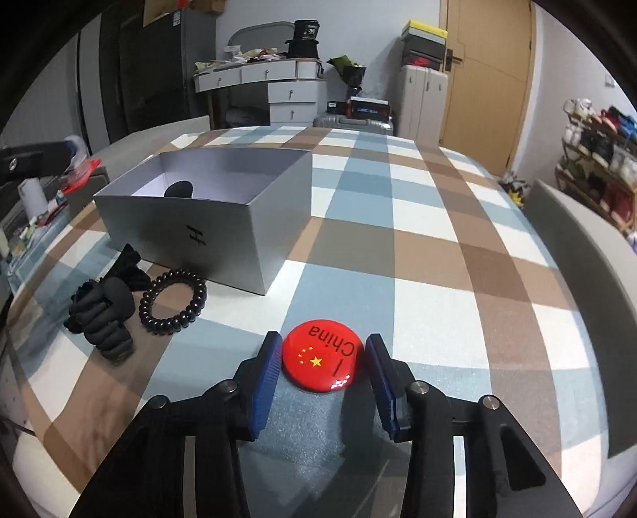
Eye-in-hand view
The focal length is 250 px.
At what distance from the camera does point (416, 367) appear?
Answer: ~12.1cm
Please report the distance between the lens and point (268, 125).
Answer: ~165.0cm
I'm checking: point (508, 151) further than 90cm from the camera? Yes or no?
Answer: yes
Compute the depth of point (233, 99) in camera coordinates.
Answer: ~165.3cm
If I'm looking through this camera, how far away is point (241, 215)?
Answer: ~11.2cm
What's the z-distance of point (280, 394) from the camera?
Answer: ~11.0cm
